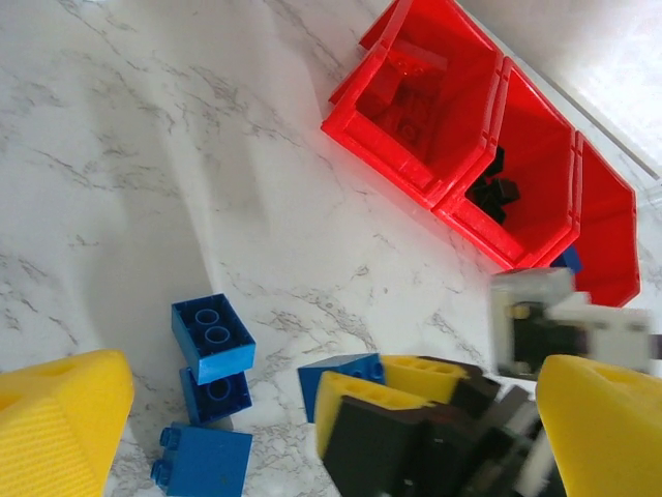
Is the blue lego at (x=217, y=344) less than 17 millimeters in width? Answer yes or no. No.
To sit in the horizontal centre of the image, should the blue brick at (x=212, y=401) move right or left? right
